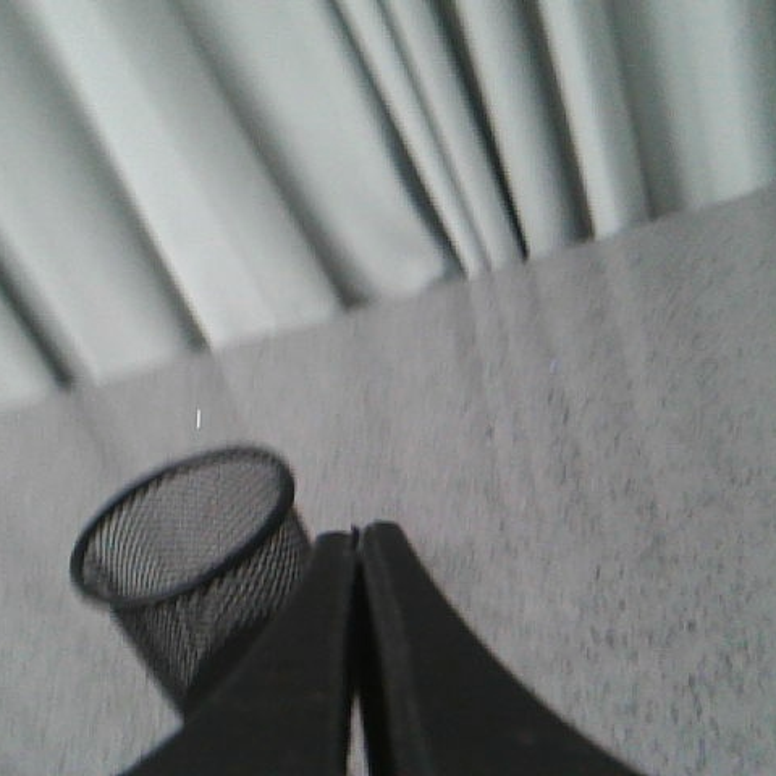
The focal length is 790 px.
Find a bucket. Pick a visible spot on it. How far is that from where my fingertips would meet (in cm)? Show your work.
Where the fingertips would meet: pixel (366, 586), depth ~ 11.7 cm
Bucket: pixel (186, 542), depth ~ 34.4 cm
Ahead = object depth - fingertip depth = 34.4 - 11.7 = 22.7 cm
Right of the fingertips ~ -7.7 cm
Down from the fingertips ~ 4.2 cm
Distance = sqrt(ahead**2 + right**2 + down**2) = sqrt(22.7**2 + (-7.7)**2 + 4.2**2) = 24.3 cm
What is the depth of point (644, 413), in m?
0.421
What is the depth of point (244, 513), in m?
0.334
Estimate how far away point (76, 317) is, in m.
0.710
